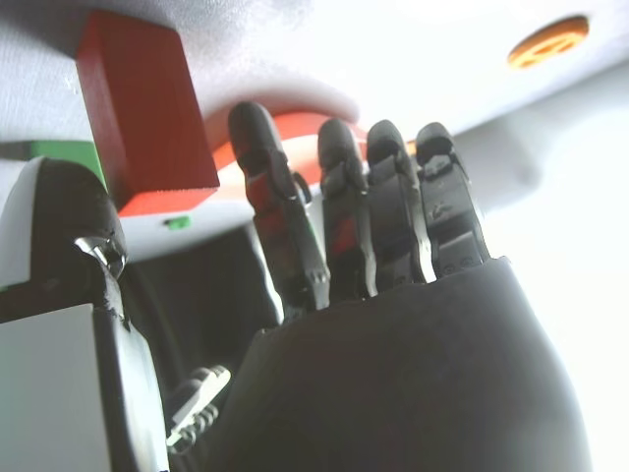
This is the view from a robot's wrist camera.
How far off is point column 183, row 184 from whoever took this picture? The depth is 10.7 cm.
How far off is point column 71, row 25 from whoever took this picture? The depth is 10.9 cm.
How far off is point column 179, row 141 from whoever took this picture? The depth is 11.0 cm.
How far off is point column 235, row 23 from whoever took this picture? The depth is 13.1 cm.
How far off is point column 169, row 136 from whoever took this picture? The depth is 10.8 cm.
